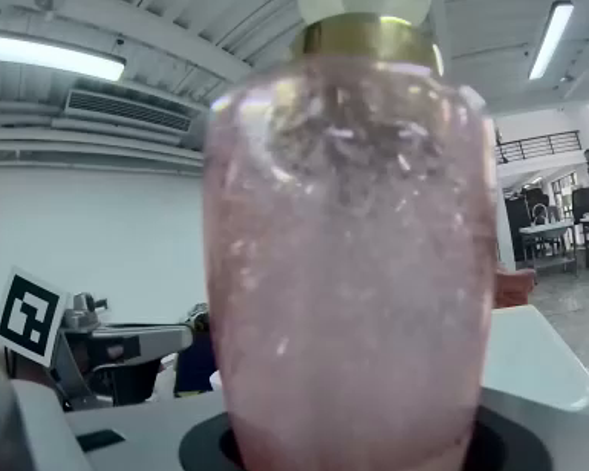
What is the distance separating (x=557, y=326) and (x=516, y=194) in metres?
2.409

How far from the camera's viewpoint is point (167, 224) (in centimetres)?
316.7

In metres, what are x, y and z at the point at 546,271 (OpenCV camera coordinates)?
(3.921, 0.476, 2.206)

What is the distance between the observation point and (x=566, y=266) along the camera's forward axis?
1.919m

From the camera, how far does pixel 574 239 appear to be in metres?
1.690

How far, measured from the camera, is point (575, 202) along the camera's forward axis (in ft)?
6.200

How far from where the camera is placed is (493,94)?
92.90 inches

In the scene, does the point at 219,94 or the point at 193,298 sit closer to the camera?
the point at 219,94

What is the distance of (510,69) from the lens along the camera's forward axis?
1795 mm

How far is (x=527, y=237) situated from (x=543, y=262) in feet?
1.550

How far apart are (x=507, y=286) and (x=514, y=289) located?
0.258ft

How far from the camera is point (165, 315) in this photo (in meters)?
2.869

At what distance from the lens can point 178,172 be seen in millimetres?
3250

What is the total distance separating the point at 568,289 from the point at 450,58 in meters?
3.156

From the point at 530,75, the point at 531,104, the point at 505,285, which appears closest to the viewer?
the point at 505,285

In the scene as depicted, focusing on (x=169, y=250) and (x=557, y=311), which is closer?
(x=557, y=311)

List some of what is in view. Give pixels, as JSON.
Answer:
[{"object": "bottle", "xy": [346, 288]}]

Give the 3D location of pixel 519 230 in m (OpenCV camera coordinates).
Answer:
(3.309, -0.185, 2.406)
